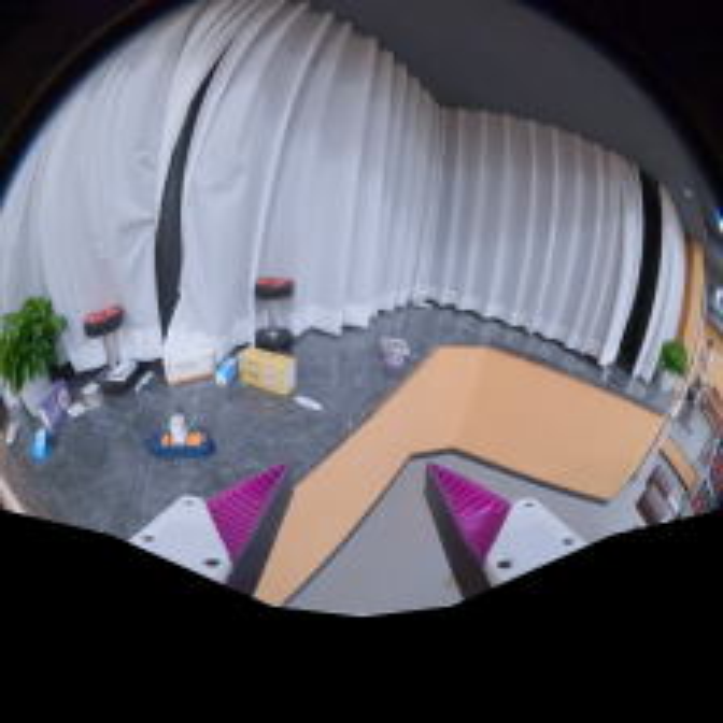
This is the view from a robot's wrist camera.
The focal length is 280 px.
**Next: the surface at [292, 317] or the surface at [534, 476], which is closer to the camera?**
the surface at [292, 317]

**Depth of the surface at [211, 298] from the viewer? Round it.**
0.8 m

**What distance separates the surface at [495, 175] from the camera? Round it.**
1.4 m

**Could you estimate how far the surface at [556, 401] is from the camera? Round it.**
1.4 m

